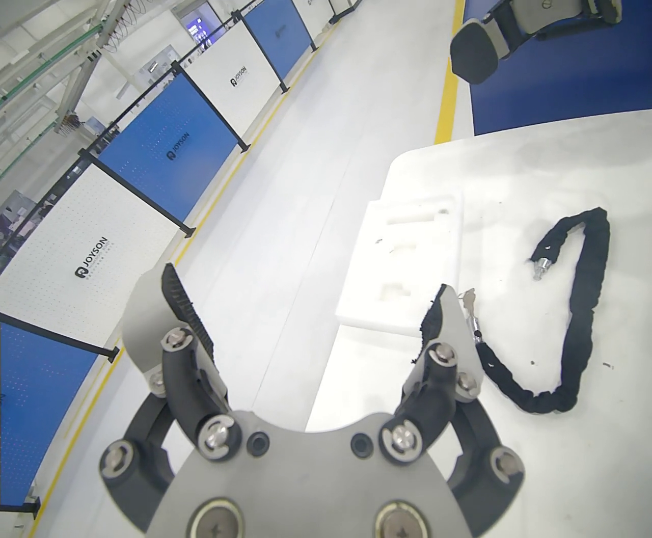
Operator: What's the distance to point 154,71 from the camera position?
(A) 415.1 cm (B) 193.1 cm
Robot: (A)
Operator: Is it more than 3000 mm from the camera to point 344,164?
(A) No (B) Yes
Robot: (A)
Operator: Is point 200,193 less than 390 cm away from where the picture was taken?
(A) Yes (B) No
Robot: (A)
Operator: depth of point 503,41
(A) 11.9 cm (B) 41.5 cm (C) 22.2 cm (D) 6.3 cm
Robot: (C)
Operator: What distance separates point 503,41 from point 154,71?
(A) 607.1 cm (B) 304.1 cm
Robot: (A)
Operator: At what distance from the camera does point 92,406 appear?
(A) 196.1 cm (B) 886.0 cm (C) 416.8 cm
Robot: (A)
